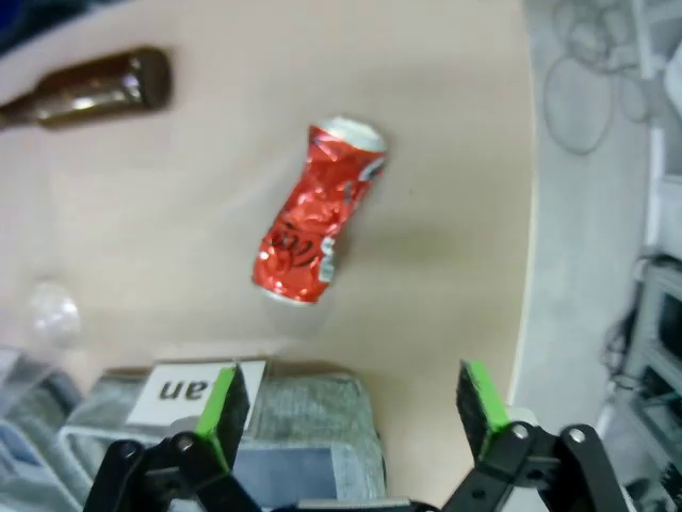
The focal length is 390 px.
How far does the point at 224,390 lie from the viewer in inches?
4.70

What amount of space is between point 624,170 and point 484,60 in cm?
120.4

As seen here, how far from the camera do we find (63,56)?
248mm

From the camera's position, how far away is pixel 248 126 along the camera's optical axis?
0.871ft

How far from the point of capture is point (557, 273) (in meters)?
1.180

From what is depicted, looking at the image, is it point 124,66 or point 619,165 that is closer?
point 124,66

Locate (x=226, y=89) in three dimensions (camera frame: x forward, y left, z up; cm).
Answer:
(25.8, 8.5, 12.8)

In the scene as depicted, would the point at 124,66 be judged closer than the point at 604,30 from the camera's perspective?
Yes

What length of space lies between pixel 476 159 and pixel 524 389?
1353 mm

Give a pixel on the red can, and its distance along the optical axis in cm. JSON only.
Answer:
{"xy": [317, 212], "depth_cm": 25.0}

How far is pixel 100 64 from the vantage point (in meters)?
0.213

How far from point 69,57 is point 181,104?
0.445ft

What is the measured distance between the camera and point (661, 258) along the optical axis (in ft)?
3.434

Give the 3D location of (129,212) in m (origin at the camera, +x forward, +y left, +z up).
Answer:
(0.290, 0.177, 0.042)

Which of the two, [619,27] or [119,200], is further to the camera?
[619,27]

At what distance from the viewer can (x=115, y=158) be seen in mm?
276

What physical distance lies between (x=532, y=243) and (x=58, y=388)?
1.641ft

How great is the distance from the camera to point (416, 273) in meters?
0.292
